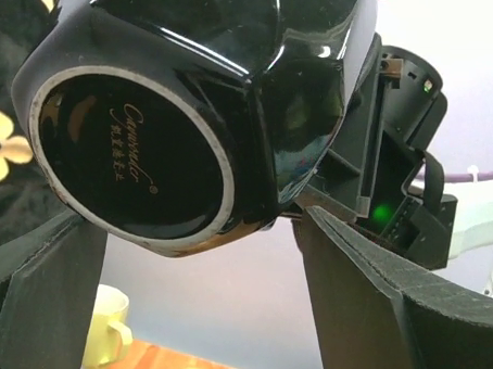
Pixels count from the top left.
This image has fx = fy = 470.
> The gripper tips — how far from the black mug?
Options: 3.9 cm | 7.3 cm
7.3 cm
